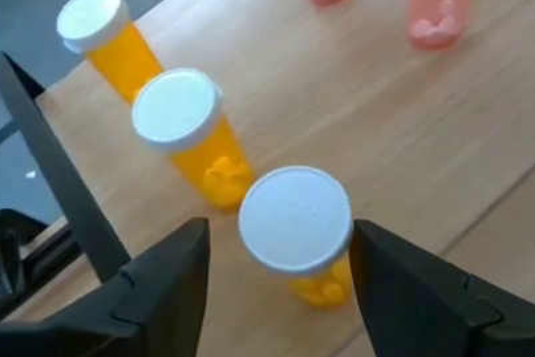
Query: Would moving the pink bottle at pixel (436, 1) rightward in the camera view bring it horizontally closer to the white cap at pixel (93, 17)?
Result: no
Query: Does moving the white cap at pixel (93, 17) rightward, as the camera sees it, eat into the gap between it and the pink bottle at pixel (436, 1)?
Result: yes
